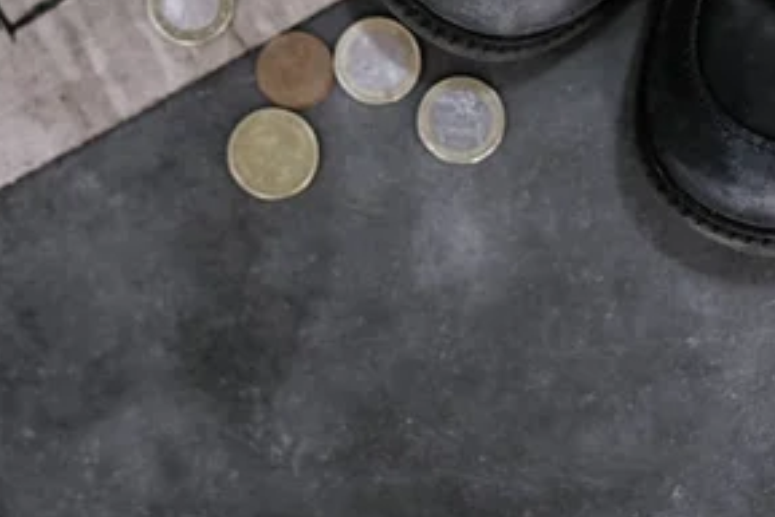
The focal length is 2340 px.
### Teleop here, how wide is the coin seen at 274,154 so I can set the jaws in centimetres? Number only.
2.4

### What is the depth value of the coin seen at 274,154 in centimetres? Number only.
62.9

